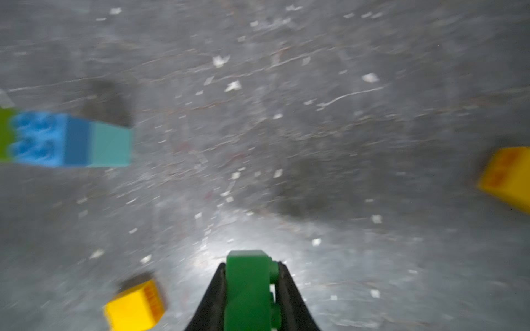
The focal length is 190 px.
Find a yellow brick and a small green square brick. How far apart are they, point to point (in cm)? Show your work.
Yellow brick: at (133, 312), depth ~ 15.7 cm
Small green square brick: at (111, 144), depth ~ 15.7 cm
Offset across the image ~ 13.4 cm
Depth offset = 15.7 - 15.7 = 0.0 cm
Straight-line distance = sqrt(offset across the image**2 + depth offset**2) = sqrt(13.4**2 + 0.0**2) = 13.4 cm
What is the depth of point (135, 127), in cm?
16.8
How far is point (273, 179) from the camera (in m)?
0.16
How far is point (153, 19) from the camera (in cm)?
16.5
